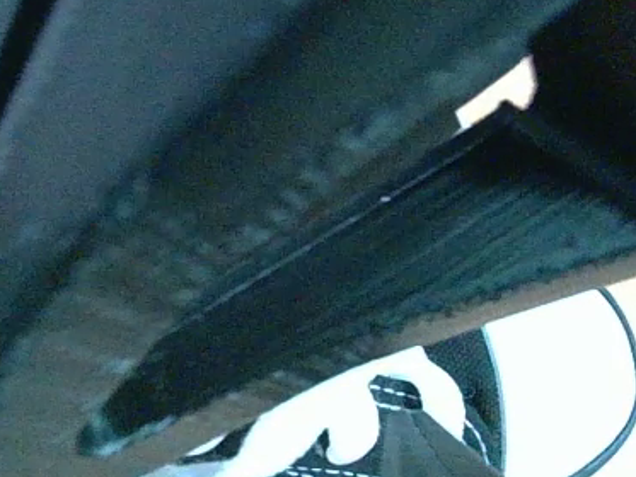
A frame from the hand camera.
Prompt: What depth does the camera see the spot at pixel (408, 108) at?
A. 33 mm
B. 6 mm
C. 19 mm
D. 11 mm
Response: A

Prompt: What depth does the camera see the spot at pixel (2, 28) at?
A. 70 mm
B. 34 mm
C. 8 mm
D. 16 mm
Response: B

Prompt: What depth does the camera see the spot at pixel (396, 51) at?
A. 29 mm
B. 17 mm
Response: A

Prompt: What depth does the camera see the spot at pixel (479, 438) at?
A. 189 mm
B. 134 mm
Response: B

Prompt: What depth does the camera see the spot at pixel (132, 344) at?
A. 57 mm
B. 37 mm
C. 134 mm
D. 87 mm
Response: B

Prompt: What depth does the camera see the spot at pixel (595, 281) at?
A. 34 mm
B. 21 mm
C. 57 mm
Response: C

Prompt: Is the spot at pixel (464, 447) more than 40 mm from where the picture was taken?
A. Yes
B. No
Response: A

Prompt: The spot at pixel (396, 51) from the spot at pixel (132, 344), distance?
A. 89 mm
B. 21 mm
C. 44 mm
Response: B

